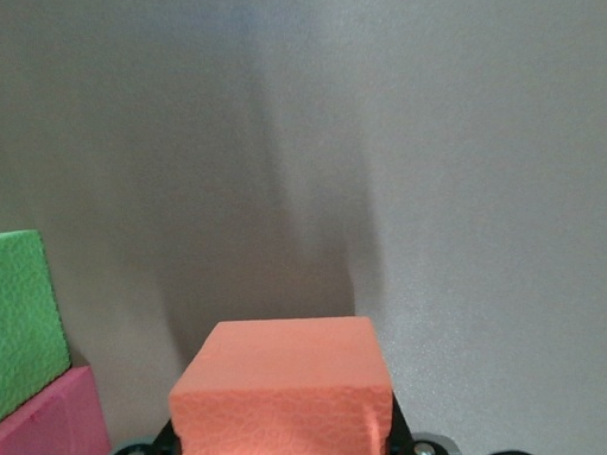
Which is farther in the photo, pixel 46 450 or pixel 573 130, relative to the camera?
pixel 573 130

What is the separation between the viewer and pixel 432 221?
0.191 meters

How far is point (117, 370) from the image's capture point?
0.199m

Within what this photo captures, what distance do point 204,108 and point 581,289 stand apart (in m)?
0.177

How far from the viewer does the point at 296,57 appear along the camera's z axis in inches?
7.30

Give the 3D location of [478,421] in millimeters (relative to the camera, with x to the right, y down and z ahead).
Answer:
(78, 87, 200)

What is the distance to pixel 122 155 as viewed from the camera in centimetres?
19.0

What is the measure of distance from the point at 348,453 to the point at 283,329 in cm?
5.7

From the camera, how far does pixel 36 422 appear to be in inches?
6.21

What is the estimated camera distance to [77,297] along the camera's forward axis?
19.6 cm

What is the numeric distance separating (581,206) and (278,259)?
131mm

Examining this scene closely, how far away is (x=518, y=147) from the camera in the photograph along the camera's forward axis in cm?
18.8

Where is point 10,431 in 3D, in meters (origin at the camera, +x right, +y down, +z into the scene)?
(-0.092, 0.064, 0.146)

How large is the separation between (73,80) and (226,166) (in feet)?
0.228

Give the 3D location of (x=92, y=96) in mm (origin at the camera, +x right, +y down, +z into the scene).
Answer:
(-84, -52, 188)

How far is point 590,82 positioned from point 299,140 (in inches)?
4.83

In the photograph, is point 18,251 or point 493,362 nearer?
point 18,251

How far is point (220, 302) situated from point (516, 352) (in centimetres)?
13.1

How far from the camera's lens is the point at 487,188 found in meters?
0.190

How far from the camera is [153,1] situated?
0.184 m
